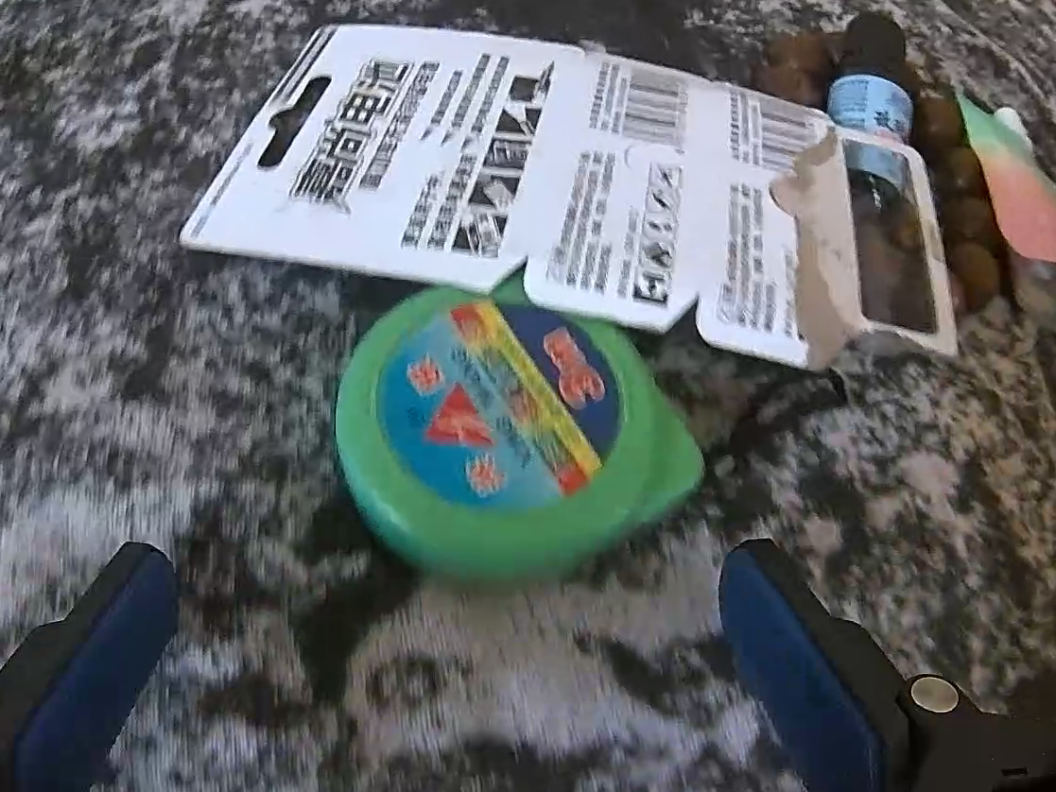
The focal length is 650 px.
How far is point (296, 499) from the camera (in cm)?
11.7
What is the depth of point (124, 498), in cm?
11.3
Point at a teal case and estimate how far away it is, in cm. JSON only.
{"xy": [424, 474], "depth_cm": 10.4}
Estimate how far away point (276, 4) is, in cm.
18.8
